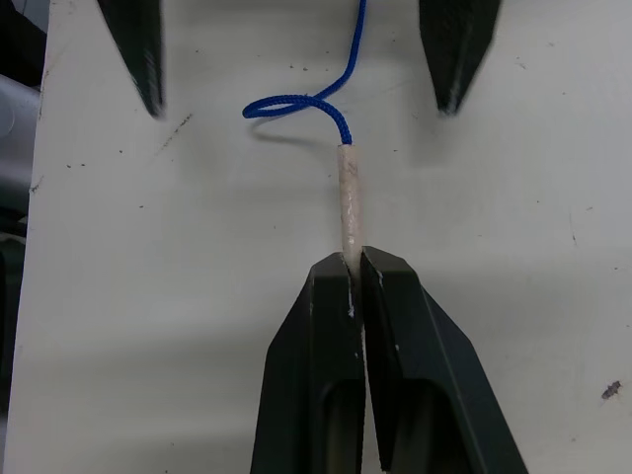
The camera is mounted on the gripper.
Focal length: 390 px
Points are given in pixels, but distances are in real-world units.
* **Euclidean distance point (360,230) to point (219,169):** 1.9 inches.
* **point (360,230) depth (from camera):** 4.4 inches.
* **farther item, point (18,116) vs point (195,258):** Point (18,116).
